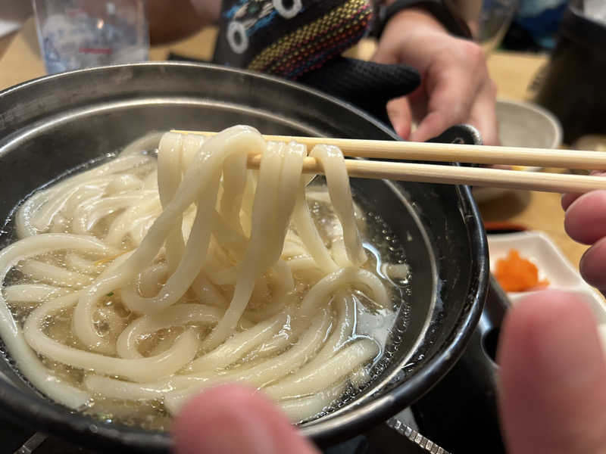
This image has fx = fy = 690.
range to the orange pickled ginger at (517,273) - 19.8 inches.
